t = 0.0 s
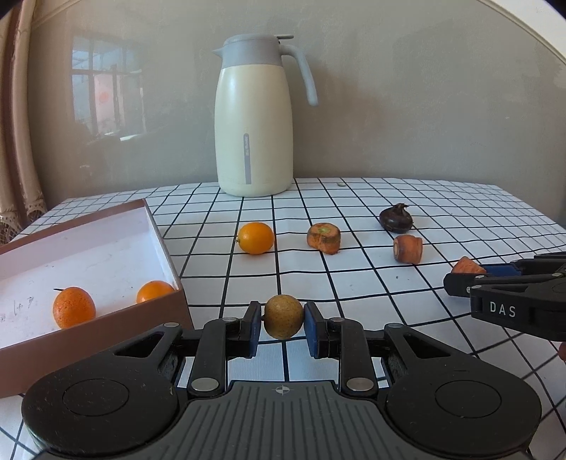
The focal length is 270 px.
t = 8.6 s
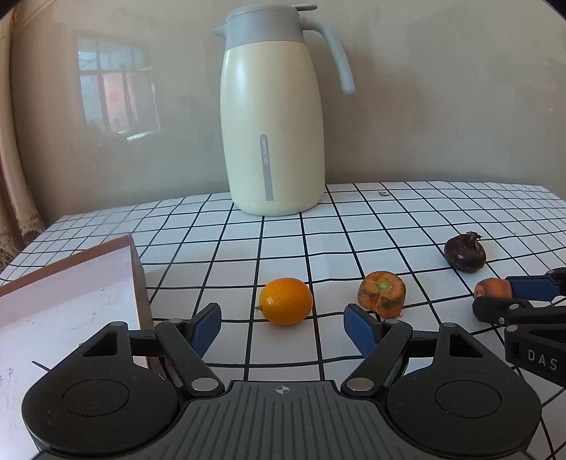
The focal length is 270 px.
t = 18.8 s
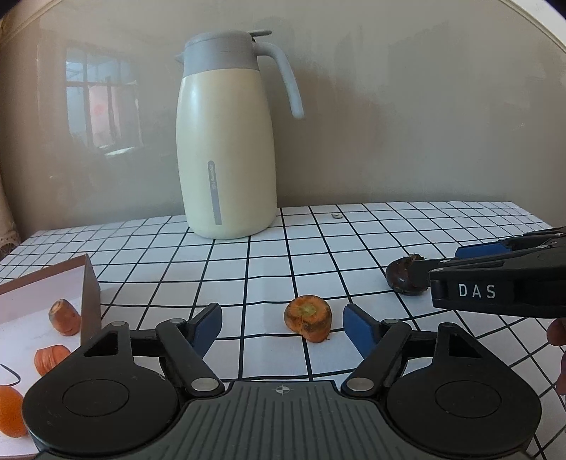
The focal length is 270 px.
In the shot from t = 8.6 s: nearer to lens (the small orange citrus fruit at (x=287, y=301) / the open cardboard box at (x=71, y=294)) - the small orange citrus fruit
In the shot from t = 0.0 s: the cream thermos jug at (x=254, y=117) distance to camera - 36.8 cm
